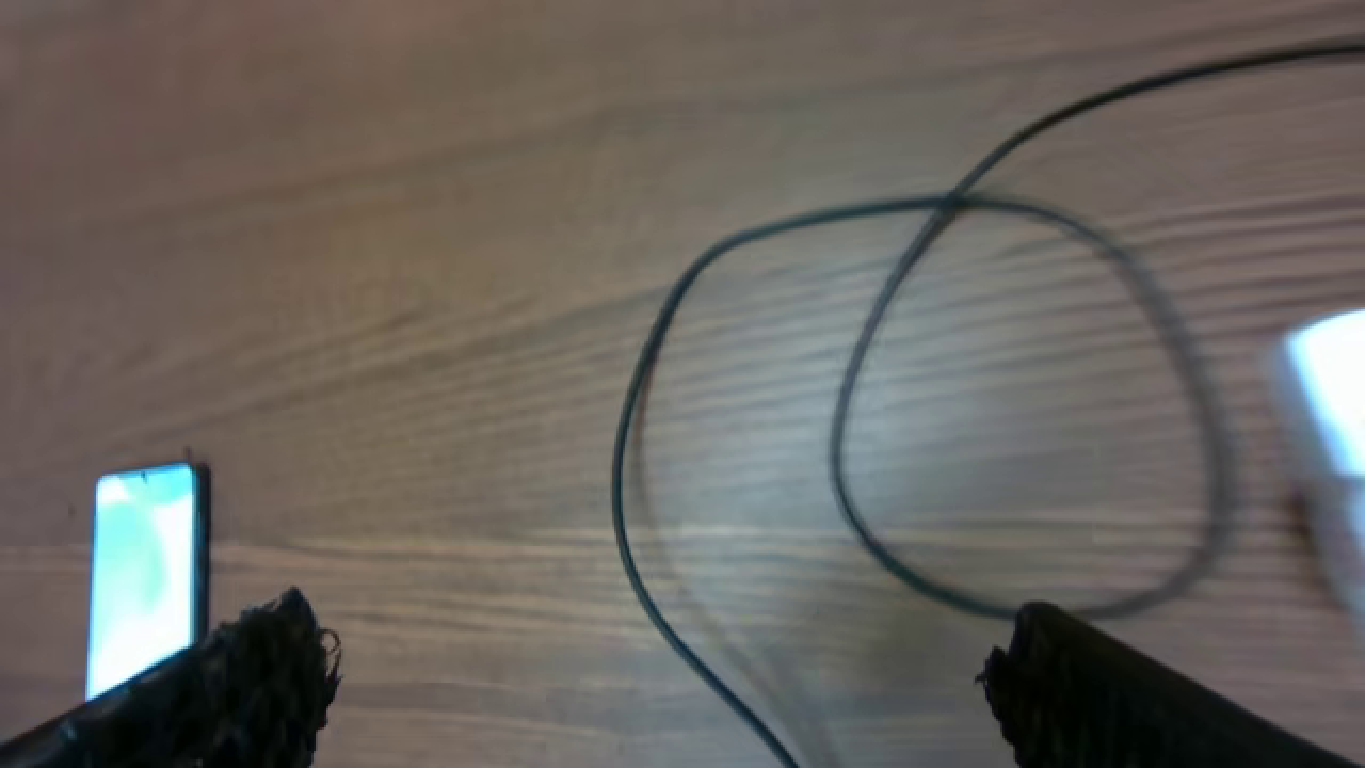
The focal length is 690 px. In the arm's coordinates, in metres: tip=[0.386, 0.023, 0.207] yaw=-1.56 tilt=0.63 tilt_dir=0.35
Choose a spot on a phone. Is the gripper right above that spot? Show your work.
Phone: pixel (150, 568)
Where the gripper would land: (794, 538)
Offset right in the picture: about -0.357 m
Offset up in the picture: about -0.026 m
Picture right, in the arm's axes = (cos(yaw), sin(yaw)) = (cos(-1.56), sin(-1.56)) = (0.011, -1.000)
Picture up, in the arm's axes = (-sin(yaw), cos(yaw)) = (1.000, 0.011)
Move = offset right * picture right + offset up * picture up = -0.357 * (0.011, -1.000) + (-0.026) * (1.000, 0.011) = (-0.030, 0.357) m
Target = tip + move = (0.386, 0.023) + (-0.030, 0.357) = (0.356, 0.380) m
Distance to move = sqrt((-0.030)^2 + 0.357^2) = 0.358 m
Lined up (within 0.02 m)? 0.358 >= 0.02, so no
